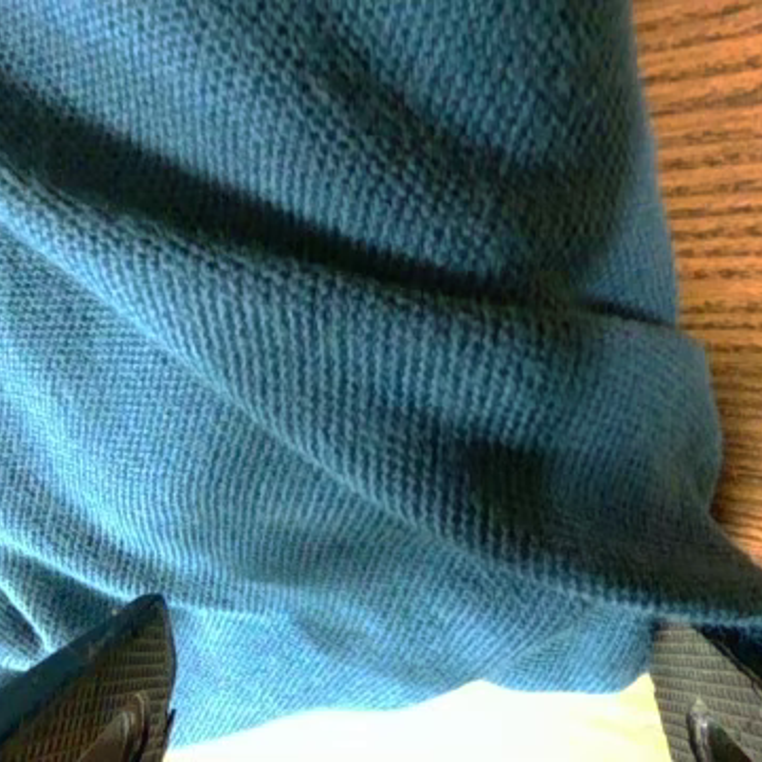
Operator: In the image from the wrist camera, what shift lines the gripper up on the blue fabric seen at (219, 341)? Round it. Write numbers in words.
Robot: two centimetres left; four centimetres up
